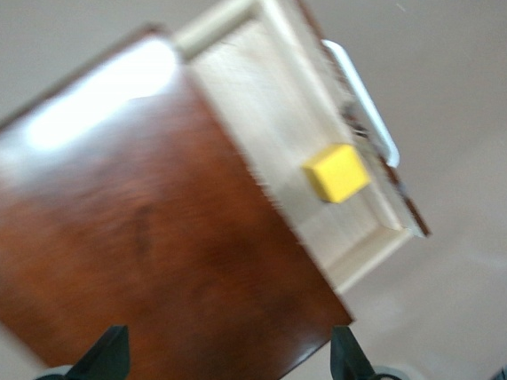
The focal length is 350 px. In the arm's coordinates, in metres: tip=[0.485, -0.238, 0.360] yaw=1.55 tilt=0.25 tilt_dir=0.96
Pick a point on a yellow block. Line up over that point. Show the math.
Yellow block: at (335, 171)
Going straight down, the gripper lands at: (205, 240)
Error right in the image ≈ 0.149 m
Error up in the image ≈ 0.050 m
Image right, in the arm's axes = (cos(yaw), sin(yaw)) = (cos(1.55), sin(1.55)) = (0.021, 1.000)
Image up, in the arm's axes = (-sin(yaw), cos(yaw)) = (-1.000, 0.021)
Move = error right · image right + error up · image up = 0.149 · (0.021, 1.000) + 0.050 · (-1.000, 0.021) = (-0.047, 0.150) m
Target = tip + move = (0.485, -0.238) + (-0.047, 0.150) = (0.438, -0.088) m
Distance to move = √((-0.047)² + 0.150²) = 0.157 m
Already lined up (within 0.02 m)? 0.157 ≥ 0.02, so no
